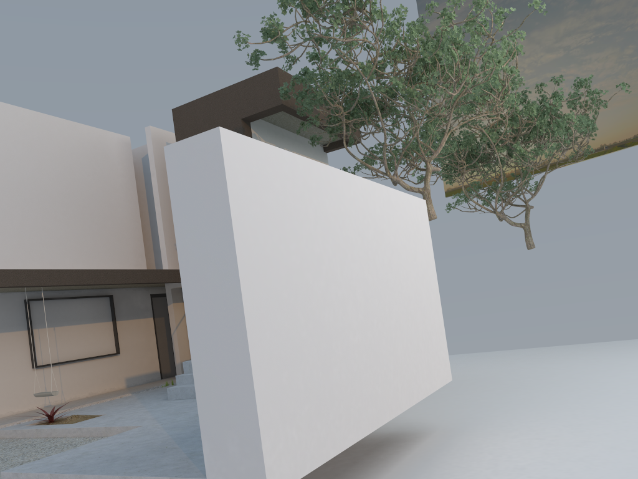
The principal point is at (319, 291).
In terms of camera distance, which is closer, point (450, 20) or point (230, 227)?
point (230, 227)

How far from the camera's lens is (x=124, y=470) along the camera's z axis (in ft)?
13.8

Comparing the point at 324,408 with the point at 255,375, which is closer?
the point at 255,375

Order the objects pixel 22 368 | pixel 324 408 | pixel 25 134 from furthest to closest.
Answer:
pixel 25 134
pixel 22 368
pixel 324 408

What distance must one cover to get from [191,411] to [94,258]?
6.33 m

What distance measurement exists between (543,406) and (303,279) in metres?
5.12

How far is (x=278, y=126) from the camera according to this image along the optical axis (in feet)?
39.9

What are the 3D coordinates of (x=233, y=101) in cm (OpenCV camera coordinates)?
(-172, -381, 1102)

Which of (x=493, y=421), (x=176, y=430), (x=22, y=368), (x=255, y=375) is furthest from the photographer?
(x=22, y=368)

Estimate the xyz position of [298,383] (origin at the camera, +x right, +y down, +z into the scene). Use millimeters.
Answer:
(-147, 647, 3883)

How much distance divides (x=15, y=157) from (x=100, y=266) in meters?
2.65

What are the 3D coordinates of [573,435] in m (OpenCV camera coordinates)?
(2.84, 1.60, 6.13)

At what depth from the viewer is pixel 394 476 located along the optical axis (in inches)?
218

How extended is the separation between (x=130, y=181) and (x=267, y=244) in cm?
1024

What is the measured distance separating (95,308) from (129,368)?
5.05 ft

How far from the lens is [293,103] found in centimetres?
1087

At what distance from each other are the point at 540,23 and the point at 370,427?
18865 millimetres

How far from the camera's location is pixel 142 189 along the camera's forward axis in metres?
13.9

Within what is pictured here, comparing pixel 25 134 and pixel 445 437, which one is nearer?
pixel 445 437

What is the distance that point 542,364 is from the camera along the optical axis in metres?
11.7

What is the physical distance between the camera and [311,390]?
4.03 meters

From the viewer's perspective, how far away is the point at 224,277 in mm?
3518

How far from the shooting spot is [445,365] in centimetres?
692
